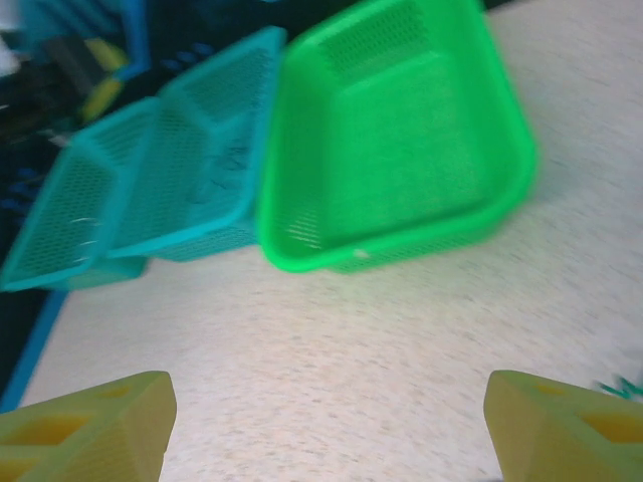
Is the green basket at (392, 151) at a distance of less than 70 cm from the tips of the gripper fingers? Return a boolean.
True
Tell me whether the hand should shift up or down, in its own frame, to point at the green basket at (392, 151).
Down
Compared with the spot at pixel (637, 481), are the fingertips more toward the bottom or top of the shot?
Top
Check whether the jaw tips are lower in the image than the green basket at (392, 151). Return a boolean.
True
